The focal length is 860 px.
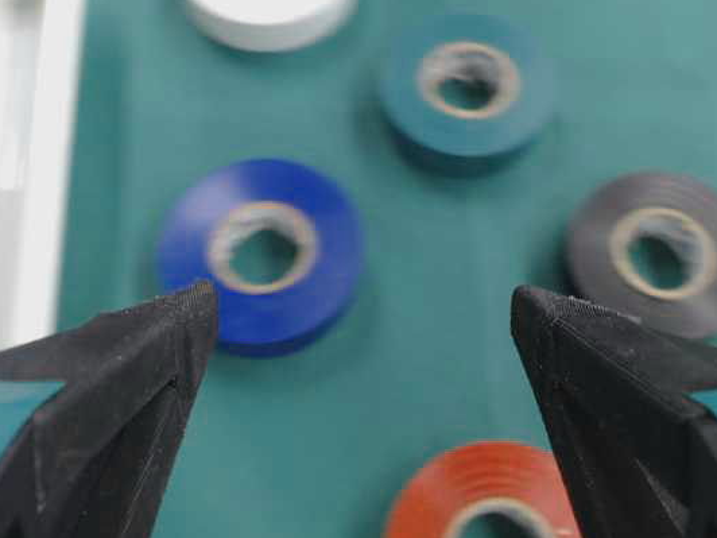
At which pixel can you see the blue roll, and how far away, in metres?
[262, 254], 0.339 metres

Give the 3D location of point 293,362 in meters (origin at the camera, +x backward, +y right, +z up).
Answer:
(-0.322, -0.024, -0.034)

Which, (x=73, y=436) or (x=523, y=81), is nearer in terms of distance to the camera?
(x=73, y=436)

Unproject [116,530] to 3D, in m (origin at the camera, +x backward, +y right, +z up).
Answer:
(-0.127, -0.035, -0.038)

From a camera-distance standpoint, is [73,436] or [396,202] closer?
[73,436]

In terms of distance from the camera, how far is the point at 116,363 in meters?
0.116

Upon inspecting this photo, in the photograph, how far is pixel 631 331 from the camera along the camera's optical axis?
5.14 inches

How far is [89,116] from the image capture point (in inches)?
14.26

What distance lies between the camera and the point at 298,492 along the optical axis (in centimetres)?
30.3

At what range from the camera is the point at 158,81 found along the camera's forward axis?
37.0cm

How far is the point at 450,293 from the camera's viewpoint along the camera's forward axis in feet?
1.101

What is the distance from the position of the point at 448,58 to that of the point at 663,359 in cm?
26.4

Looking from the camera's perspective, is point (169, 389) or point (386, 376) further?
point (386, 376)

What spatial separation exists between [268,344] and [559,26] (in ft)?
0.655

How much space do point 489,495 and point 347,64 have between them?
192mm

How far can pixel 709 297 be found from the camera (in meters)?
0.318

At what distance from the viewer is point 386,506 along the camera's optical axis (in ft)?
0.991

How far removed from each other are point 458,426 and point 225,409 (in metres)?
0.084
